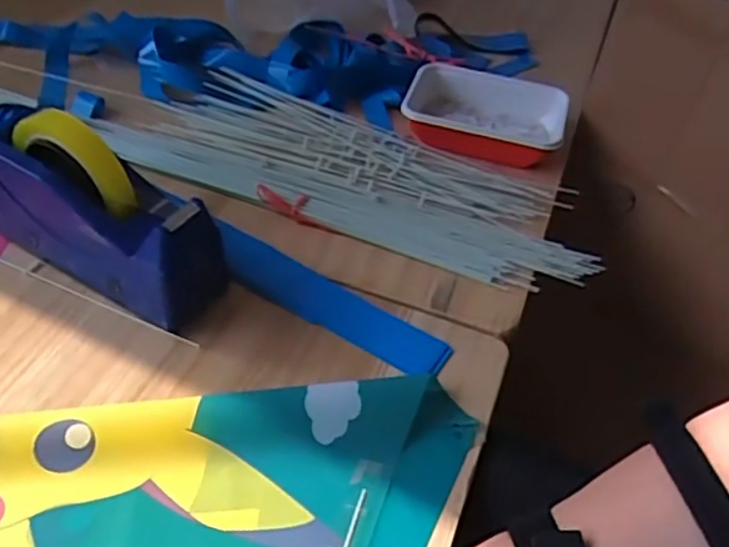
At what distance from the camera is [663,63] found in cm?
67.0

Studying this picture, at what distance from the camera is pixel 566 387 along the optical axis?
0.81 metres

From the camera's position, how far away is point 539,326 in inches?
32.31

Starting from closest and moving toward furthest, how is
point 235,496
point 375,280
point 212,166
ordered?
1. point 235,496
2. point 375,280
3. point 212,166

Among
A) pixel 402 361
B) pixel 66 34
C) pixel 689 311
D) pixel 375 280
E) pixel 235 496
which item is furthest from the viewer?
pixel 66 34

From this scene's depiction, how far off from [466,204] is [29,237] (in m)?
0.39

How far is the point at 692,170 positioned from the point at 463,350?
31.3cm

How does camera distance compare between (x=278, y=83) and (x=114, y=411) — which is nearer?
(x=114, y=411)

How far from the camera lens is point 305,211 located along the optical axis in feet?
2.13

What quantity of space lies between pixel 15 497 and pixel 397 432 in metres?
0.25

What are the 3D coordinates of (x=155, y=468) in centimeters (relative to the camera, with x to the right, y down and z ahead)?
(-13.8, 12.9, 46.5)

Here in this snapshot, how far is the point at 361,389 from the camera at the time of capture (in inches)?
19.74

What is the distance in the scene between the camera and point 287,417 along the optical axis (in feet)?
1.61

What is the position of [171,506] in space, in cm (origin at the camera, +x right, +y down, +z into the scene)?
(-12.4, 14.9, 45.1)

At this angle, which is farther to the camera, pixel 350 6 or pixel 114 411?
pixel 350 6

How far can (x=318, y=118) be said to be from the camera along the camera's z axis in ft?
2.48

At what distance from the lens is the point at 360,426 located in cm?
49.3

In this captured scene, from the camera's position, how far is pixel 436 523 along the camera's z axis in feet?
1.51

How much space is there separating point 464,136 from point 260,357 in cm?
32.7

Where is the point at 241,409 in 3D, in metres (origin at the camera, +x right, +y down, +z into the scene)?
(-0.086, 0.094, 0.489)

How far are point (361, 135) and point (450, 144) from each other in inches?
3.68

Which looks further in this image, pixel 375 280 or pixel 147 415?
pixel 375 280

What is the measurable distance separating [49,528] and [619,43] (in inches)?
25.03
